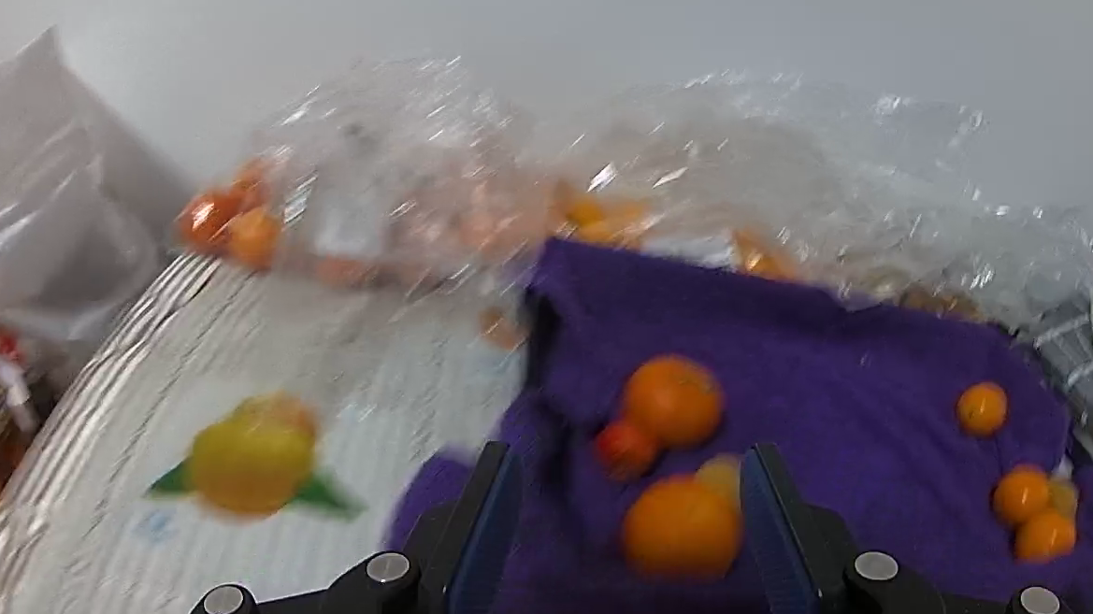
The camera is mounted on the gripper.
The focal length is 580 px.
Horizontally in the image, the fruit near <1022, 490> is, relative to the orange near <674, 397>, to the right.
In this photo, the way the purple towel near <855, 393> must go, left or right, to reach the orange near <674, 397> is left.
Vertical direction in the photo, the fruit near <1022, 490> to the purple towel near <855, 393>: up.
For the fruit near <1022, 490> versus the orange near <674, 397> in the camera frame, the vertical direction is down.
